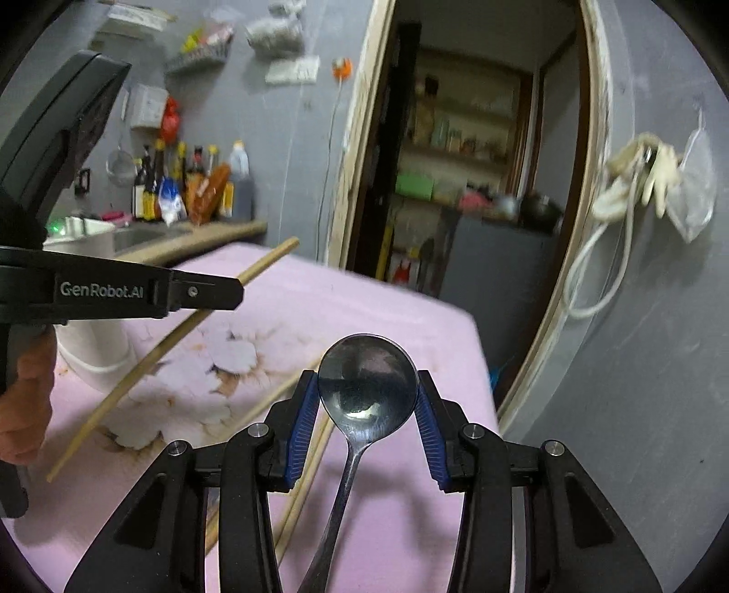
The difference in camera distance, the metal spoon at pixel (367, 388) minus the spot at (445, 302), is -105.1cm.
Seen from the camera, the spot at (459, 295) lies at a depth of 112.8cm.
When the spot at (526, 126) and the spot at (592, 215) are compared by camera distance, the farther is the spot at (526, 126).
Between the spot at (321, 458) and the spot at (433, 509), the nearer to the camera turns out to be the spot at (433, 509).
